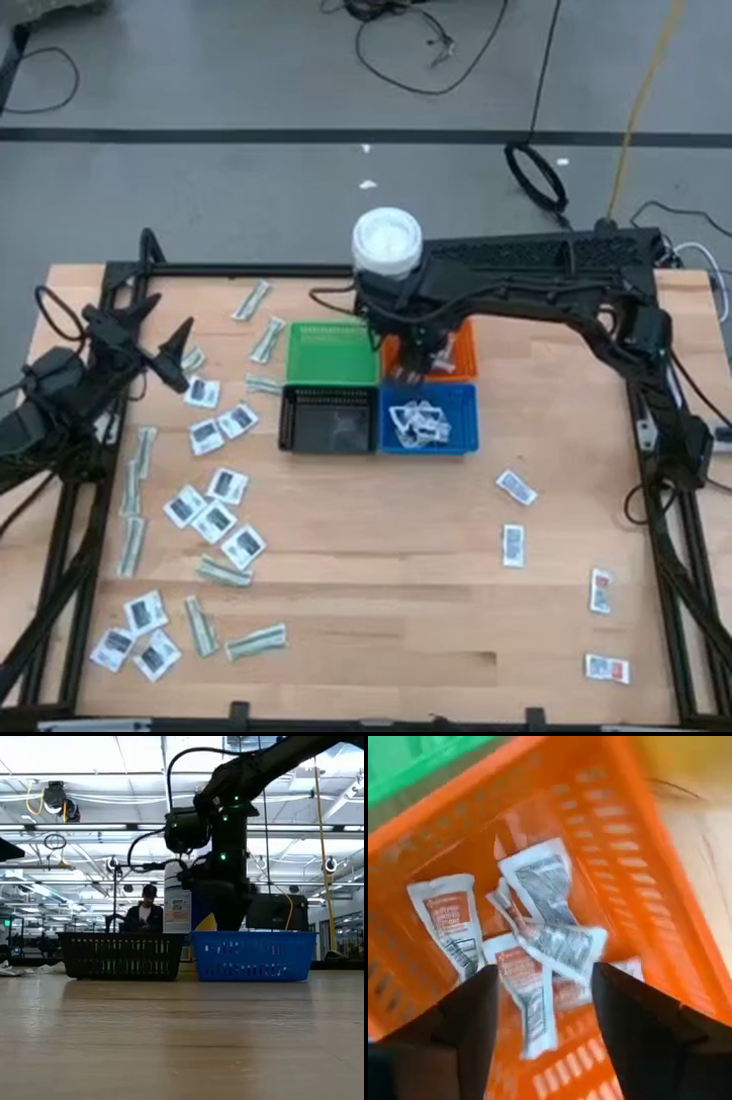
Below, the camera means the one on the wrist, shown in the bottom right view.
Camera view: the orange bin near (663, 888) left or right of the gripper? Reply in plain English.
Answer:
In the photo, the orange bin near (663, 888) is found to the right of the gripper.
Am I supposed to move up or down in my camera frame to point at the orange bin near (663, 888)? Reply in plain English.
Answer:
In my own camera frame, to point at the orange bin near (663, 888) I have to go up.
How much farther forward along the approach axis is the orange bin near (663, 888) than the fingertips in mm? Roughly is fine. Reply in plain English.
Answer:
The along-axis distance from the fingertips to the orange bin near (663, 888) works out to 15 mm.
